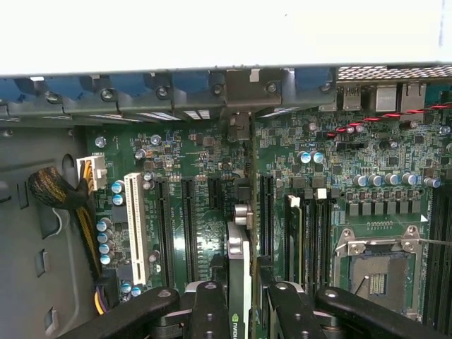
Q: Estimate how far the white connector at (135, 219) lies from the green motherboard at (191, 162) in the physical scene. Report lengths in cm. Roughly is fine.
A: 6 centimeters.
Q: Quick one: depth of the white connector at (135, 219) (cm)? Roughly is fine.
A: 21 centimeters.
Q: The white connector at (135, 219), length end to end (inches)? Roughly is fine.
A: 3 inches.
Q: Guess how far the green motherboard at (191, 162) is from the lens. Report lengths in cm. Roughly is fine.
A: 22 centimeters.
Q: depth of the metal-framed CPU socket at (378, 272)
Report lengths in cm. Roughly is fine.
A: 23 centimeters.
